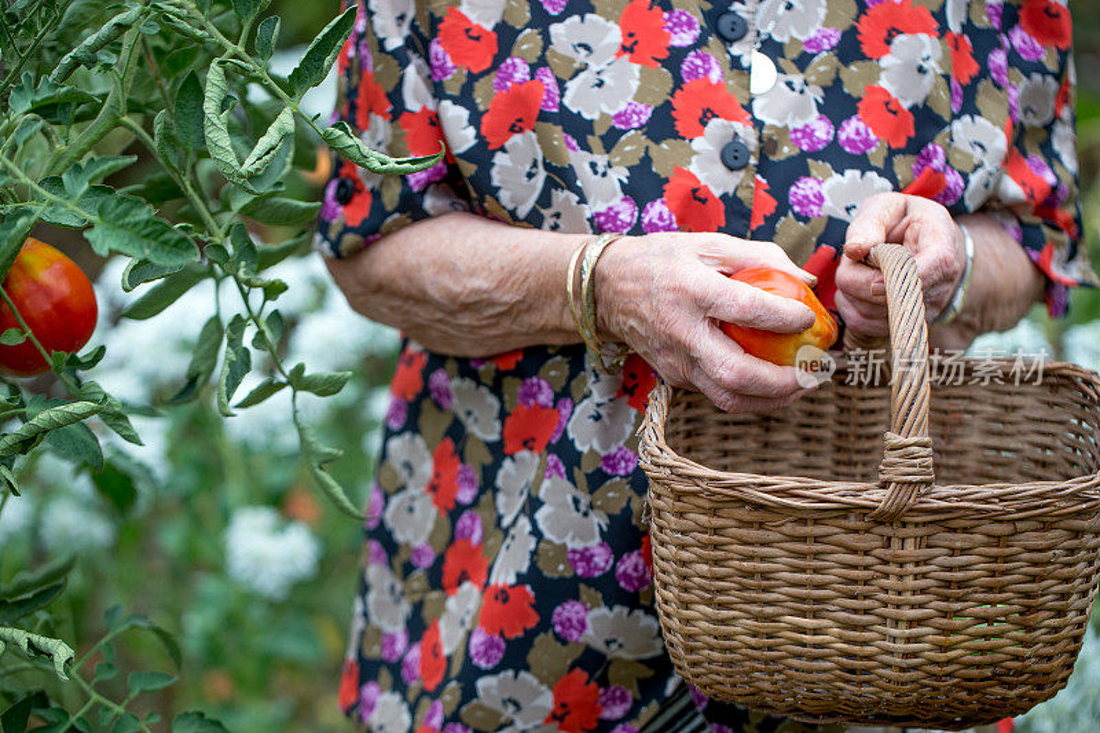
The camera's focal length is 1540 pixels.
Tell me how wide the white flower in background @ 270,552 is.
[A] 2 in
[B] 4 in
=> [B] 4 in
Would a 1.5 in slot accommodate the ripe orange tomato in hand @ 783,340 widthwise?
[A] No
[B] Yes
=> [A] No
